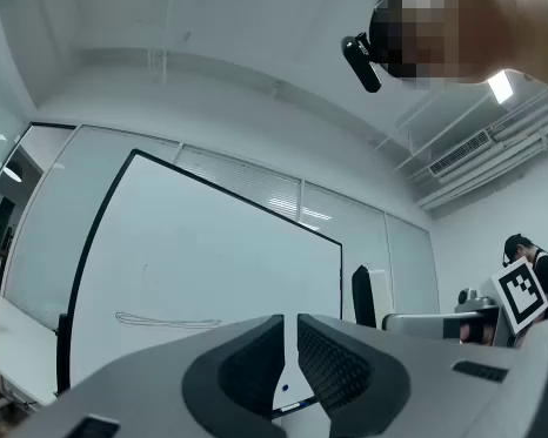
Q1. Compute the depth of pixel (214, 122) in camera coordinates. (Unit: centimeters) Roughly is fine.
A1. 160 centimeters

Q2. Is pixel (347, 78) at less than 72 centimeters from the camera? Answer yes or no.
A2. No

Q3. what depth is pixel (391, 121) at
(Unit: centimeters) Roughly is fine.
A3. 189 centimeters

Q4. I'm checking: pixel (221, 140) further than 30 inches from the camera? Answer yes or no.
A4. Yes

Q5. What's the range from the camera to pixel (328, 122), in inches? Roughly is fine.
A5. 87 inches

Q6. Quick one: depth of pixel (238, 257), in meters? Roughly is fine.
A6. 0.67 meters

